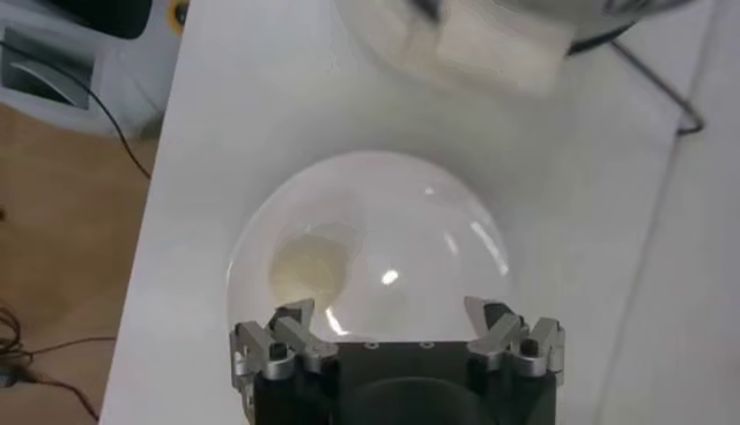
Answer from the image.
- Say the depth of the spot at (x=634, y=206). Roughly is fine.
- It's about 48 centimeters away.
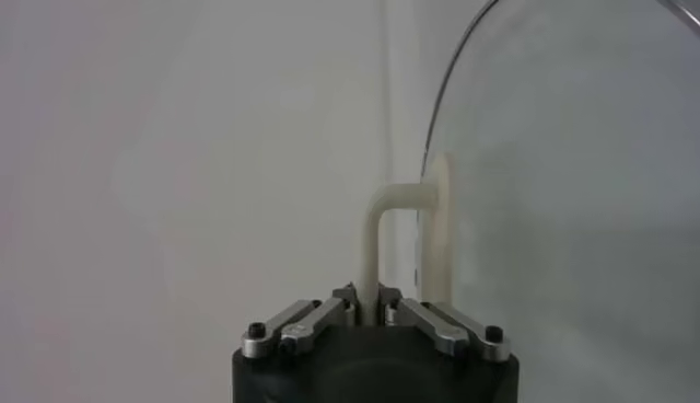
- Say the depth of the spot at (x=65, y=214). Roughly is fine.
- It's about 49 centimeters away.
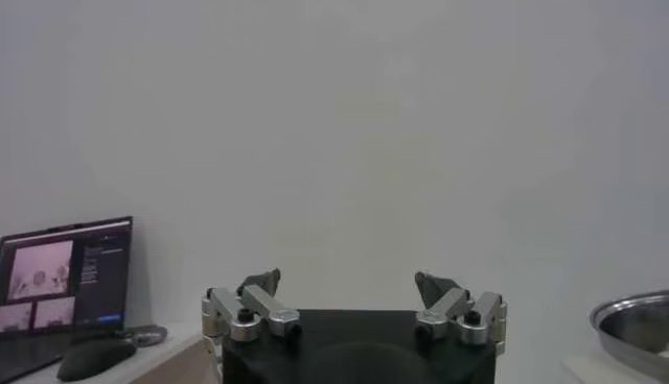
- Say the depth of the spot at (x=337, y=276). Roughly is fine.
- It's about 70 centimeters away.
